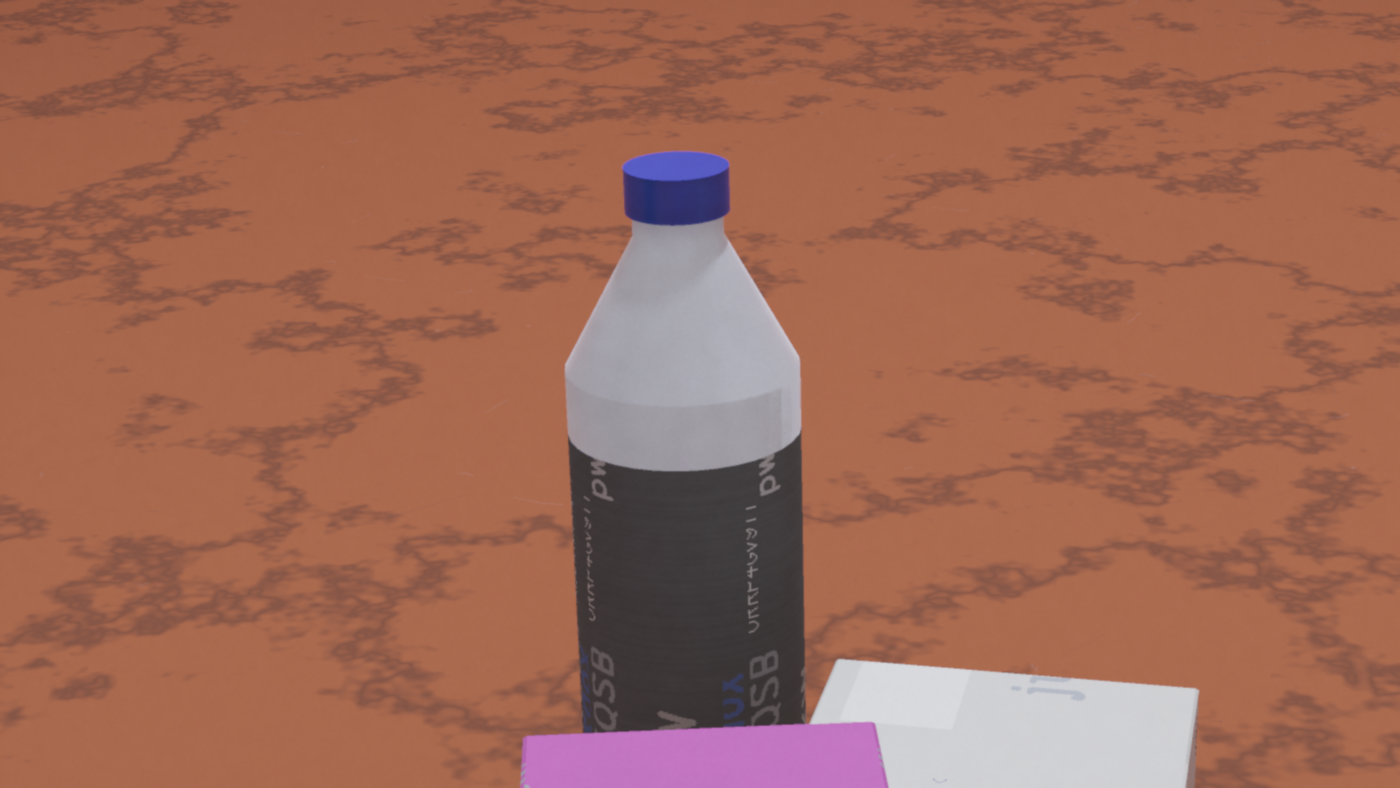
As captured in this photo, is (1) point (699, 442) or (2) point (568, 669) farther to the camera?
(2) point (568, 669)

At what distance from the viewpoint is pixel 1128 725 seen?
69.0 cm

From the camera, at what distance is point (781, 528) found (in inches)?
29.52

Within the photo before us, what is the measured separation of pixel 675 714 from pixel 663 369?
0.10 metres

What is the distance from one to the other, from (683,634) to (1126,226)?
2.087 ft

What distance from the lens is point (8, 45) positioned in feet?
5.86

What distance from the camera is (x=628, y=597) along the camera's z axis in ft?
2.45

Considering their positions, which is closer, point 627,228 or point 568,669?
point 568,669

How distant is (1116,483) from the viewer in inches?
39.79

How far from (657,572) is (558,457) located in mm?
316

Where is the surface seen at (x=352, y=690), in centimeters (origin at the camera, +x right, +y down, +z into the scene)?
(-11.5, 9.8, 86.5)

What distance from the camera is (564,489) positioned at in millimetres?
1021

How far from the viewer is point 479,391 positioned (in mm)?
1126

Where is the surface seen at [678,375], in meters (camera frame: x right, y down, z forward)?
(-0.006, -0.005, 0.723)

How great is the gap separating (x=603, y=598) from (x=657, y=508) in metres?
0.04

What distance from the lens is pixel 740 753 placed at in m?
0.48
